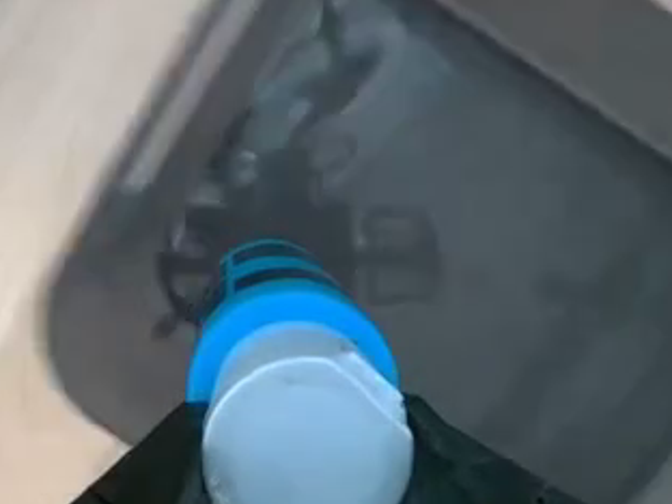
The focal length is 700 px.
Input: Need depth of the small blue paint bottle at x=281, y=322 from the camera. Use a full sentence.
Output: Seen from the camera, the small blue paint bottle at x=281, y=322 lies at a depth of 10.7 centimetres.
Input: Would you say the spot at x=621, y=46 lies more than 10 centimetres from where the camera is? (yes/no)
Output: yes
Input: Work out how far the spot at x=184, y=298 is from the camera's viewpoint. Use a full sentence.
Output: The range from the camera to the spot at x=184, y=298 is 21.7 centimetres.
